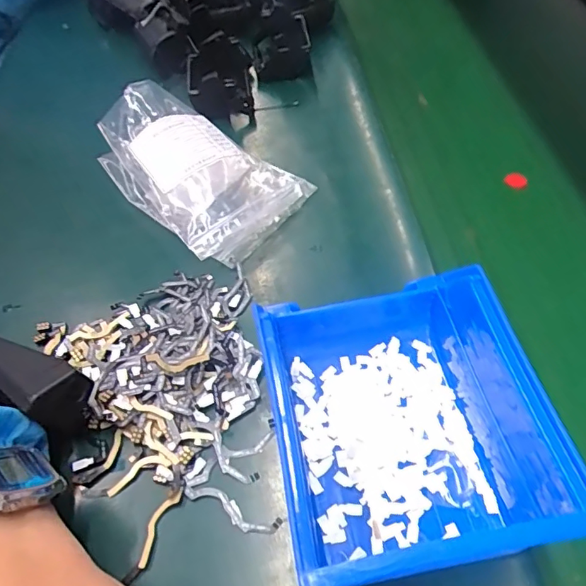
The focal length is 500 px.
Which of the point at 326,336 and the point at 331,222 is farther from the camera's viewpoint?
the point at 331,222

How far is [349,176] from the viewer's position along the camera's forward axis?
0.390 meters

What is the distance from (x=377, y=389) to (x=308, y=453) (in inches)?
2.02

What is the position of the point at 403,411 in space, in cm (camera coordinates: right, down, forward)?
(5.8, 6.2, 26.3)

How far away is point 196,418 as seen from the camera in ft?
0.887

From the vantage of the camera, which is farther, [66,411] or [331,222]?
[331,222]

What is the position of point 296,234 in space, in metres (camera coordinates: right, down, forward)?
(0.003, -0.043, 0.361)

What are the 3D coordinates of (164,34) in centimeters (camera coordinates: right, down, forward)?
(-12.4, -24.9, 48.0)

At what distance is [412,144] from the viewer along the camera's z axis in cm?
42.4

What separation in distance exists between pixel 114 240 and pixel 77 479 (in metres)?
0.179

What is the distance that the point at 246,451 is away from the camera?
261 millimetres

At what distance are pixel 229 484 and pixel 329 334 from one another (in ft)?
0.309

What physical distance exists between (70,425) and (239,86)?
1.072 ft

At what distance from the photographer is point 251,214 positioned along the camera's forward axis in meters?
0.352

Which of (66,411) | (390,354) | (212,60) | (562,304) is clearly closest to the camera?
(66,411)

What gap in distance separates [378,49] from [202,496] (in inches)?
19.17

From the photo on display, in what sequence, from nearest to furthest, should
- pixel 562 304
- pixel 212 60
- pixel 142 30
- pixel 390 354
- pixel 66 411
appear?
pixel 66 411
pixel 390 354
pixel 562 304
pixel 212 60
pixel 142 30

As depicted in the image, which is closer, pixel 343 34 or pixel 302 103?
pixel 302 103

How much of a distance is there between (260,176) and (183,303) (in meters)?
0.117

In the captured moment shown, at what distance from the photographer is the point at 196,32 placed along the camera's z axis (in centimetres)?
47.9

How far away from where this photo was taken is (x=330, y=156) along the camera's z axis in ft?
1.348

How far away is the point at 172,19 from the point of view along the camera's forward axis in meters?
0.472

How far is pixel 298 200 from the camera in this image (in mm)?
363
